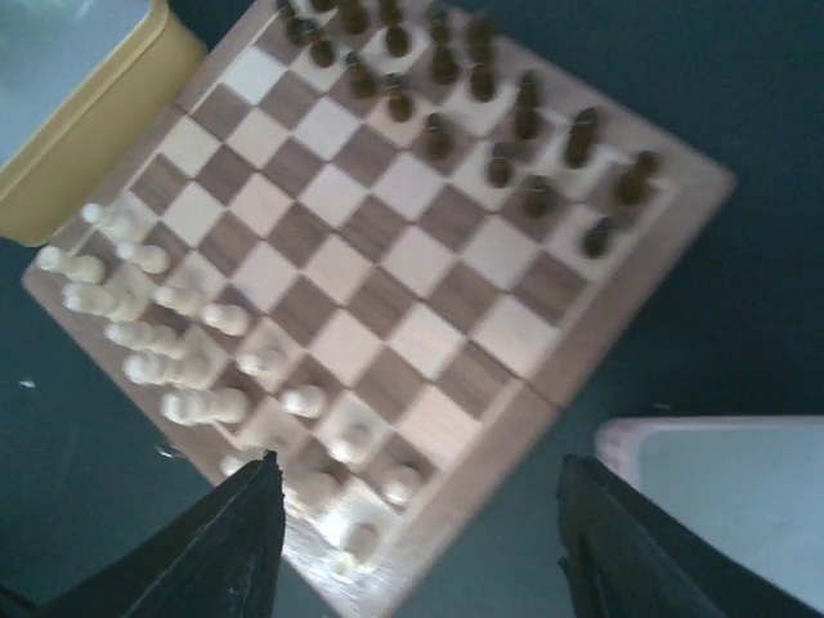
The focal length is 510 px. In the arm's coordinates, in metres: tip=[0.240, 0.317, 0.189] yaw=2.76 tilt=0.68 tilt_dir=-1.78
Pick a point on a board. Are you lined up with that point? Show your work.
Board: at (386, 258)
Where the gripper would land if lowered straight down: (463, 448)
Offset right in the picture ≈ -0.037 m
Offset up in the picture ≈ 0.096 m
Picture right, in the arm's axes = (cos(yaw), sin(yaw)) = (cos(2.76), sin(2.76)) = (-0.928, 0.372)
Picture up, in the arm's axes = (-sin(yaw), cos(yaw)) = (-0.372, -0.928)
Move = offset right × picture right + offset up × picture up = -0.037 × (-0.928, 0.372) + 0.096 × (-0.372, -0.928) = (-0.001, -0.103) m
Target = tip + move = (0.240, 0.317) + (-0.001, -0.103) = (0.239, 0.214) m
Distance to move = √((-0.001)² + (-0.103)²) = 0.103 m
Lined up (within 0.02 m)? 0.103 ≥ 0.02, so no
